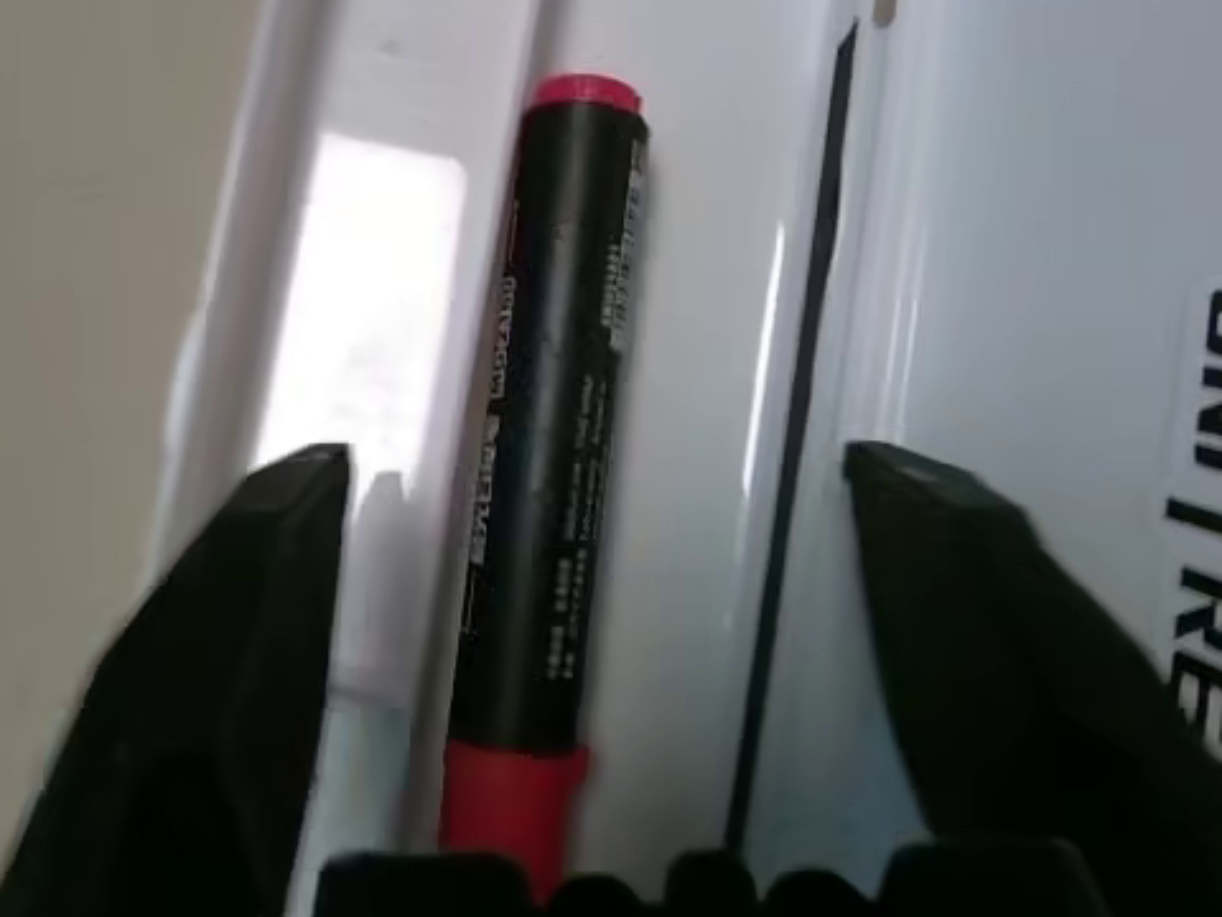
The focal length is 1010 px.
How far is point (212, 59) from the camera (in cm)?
15.8
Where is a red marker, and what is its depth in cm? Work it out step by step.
Pixel: (553, 503)
Edge pixels: (479, 476), (608, 491)
Apparent span = √((608 - 479)² + (491 - 476)²) = 130 px
Real span ≈ 1.8 cm
Distance from the camera = focal length · real span / apparent span = 1010 · 1.8 / 130 = 14.0 cm
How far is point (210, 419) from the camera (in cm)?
15.2
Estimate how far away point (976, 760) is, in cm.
9.4
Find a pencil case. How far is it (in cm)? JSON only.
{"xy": [711, 143], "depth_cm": 15.3}
